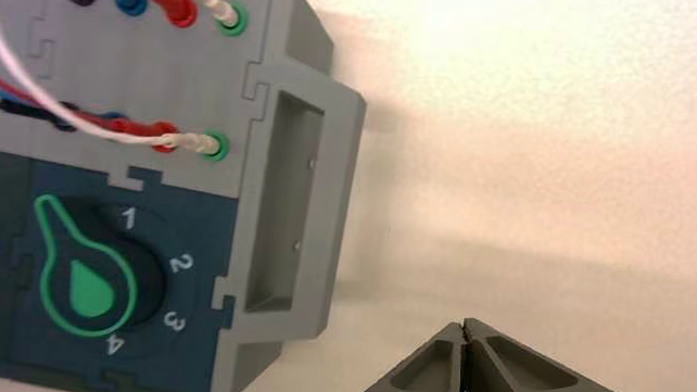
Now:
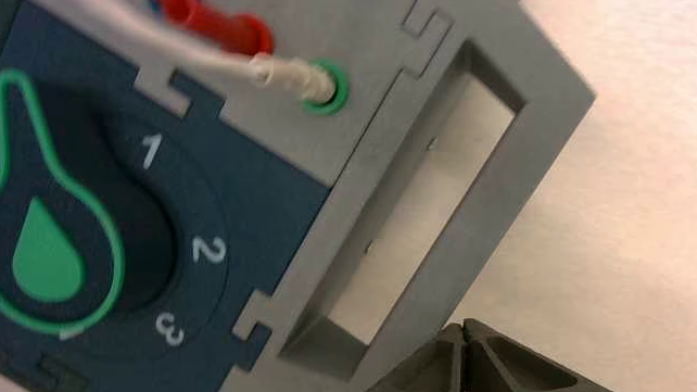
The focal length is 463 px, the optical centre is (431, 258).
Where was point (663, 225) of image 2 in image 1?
hidden
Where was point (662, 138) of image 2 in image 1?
hidden
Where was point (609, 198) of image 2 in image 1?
hidden
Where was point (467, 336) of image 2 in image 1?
on the gripper
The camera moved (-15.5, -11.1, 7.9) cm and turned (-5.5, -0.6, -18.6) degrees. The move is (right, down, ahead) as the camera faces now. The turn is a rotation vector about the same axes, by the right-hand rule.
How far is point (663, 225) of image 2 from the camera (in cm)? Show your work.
In image 1: hidden, so can't triangulate
Depth ≈ 21.0 cm
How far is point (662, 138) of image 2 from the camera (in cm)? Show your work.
In image 1: hidden, so can't triangulate
Depth ≈ 20.3 cm
